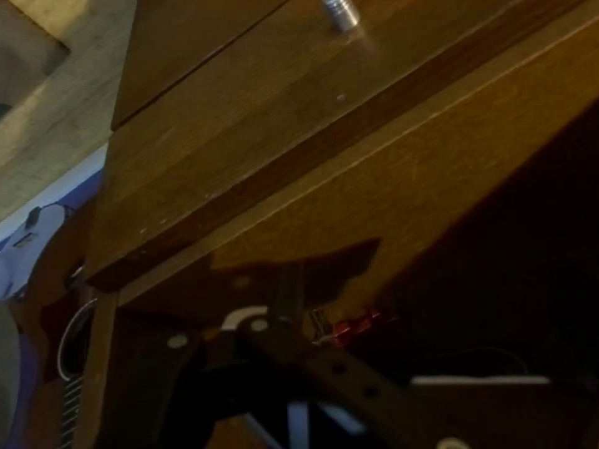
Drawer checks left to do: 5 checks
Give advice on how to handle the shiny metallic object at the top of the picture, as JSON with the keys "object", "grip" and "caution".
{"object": "shiny metallic cylindrical object", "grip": "close gently around its sides", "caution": "avoid knocking it over or scratching the wooden surface"}
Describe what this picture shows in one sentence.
A dim, tilted view shows a brown wooden piece of furniture with a dark, shadowed interior, a dark gripper mechanism at the bottom, and what looks like part of a guitar at the left.
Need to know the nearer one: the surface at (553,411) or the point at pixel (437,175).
That would be the surface at (553,411).
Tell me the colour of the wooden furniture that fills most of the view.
The wooden furniture is brown.
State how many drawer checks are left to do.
5 checks
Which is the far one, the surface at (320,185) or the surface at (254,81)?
I'd go with the surface at (254,81).
